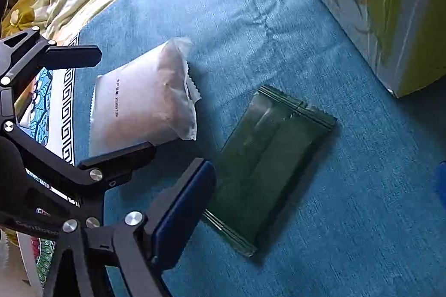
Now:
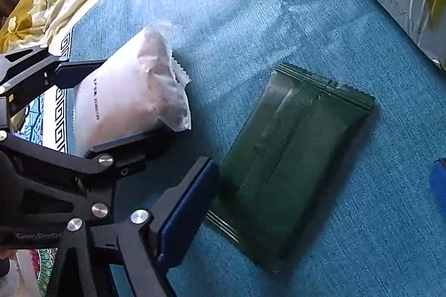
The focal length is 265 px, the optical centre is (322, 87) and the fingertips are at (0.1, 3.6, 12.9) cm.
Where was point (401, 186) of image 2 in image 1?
[354, 193]
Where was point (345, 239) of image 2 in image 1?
[306, 232]
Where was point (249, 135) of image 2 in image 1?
[234, 144]
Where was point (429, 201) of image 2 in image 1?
[377, 206]
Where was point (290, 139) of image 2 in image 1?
[266, 150]
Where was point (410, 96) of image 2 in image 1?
[368, 118]
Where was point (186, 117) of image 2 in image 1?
[192, 129]
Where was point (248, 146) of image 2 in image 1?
[232, 153]
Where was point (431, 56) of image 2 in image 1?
[386, 86]
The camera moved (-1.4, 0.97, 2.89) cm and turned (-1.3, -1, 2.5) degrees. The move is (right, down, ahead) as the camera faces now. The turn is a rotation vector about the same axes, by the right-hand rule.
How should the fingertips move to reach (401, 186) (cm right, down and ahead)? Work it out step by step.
Same point in image 1: (354, 193)
Lens distortion: too large to triangulate
Depth by eye ≈ 11.7 cm
Right of the camera ≈ 3.8 cm
Down from the camera ≈ 4.8 cm
From the fingertips = (right, down, depth) − fingertips = (3.8, 4.8, 11.7) − (0.1, 3.6, 12.9) = (3.7, 1.2, -1.2) cm
Would closing now pinch that exact spot? maybe
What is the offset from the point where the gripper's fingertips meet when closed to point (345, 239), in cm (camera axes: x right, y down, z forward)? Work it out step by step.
Same point in image 1: (306, 232)
Lens distortion: too large to triangulate
Depth by eye ≈ 11.1 cm
Right of the camera ≈ 1.1 cm
Down from the camera ≈ 7.2 cm
From the fingertips = (right, down, depth) − fingertips = (1.1, 7.2, 11.1) − (0.1, 3.6, 12.9) = (1.0, 3.6, -1.8) cm
Would closing now pinch that exact spot? no
